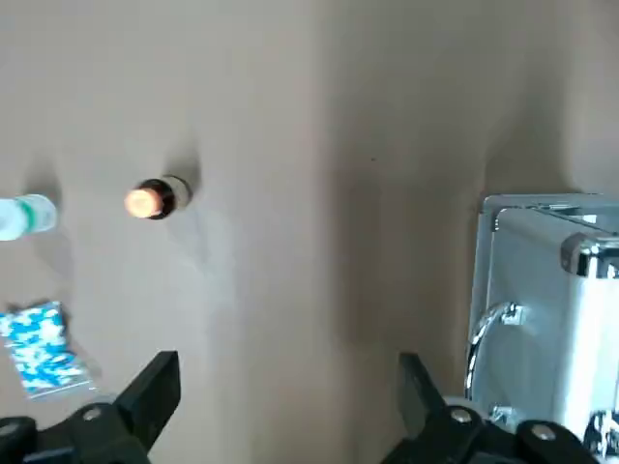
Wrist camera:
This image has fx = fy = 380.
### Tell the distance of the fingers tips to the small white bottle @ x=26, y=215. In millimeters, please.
412

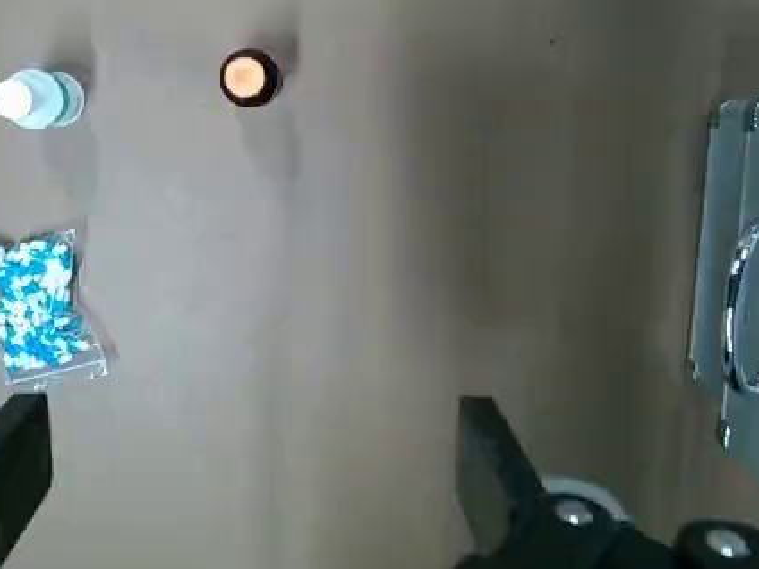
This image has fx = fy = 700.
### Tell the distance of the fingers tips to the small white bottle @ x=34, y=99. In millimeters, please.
418

